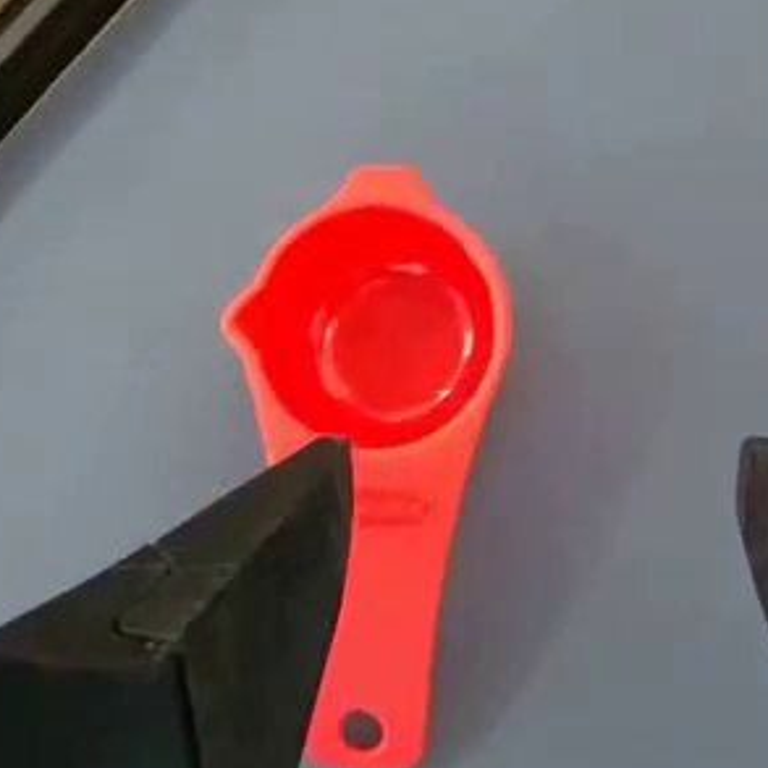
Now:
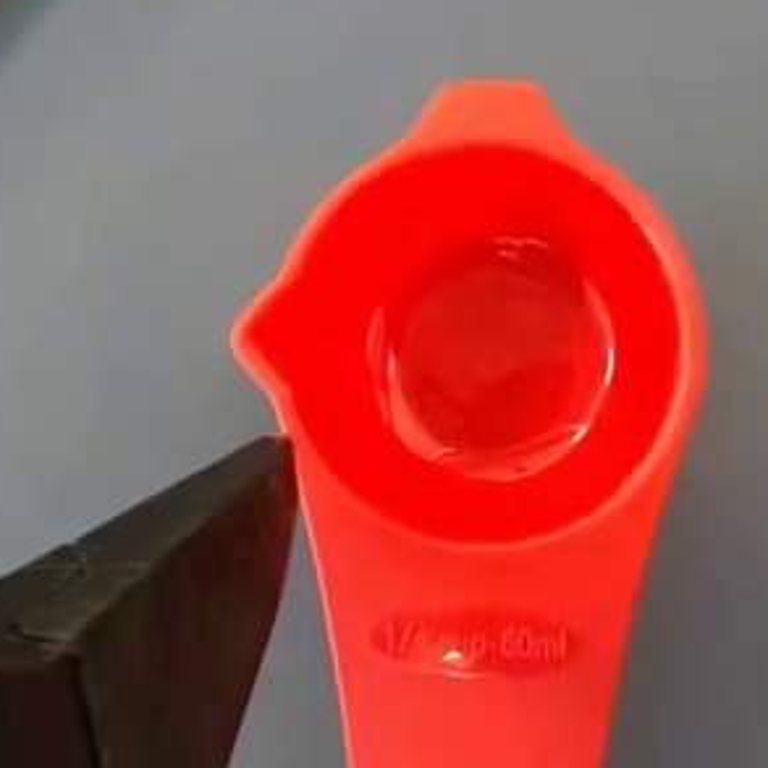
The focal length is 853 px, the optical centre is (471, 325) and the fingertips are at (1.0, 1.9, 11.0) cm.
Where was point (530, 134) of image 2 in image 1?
[409, 202]
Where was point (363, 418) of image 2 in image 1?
[306, 373]
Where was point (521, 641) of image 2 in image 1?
[394, 506]
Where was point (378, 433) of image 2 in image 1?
[316, 383]
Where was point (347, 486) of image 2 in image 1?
[292, 413]
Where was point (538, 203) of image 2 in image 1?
[415, 243]
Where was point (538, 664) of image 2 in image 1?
[402, 521]
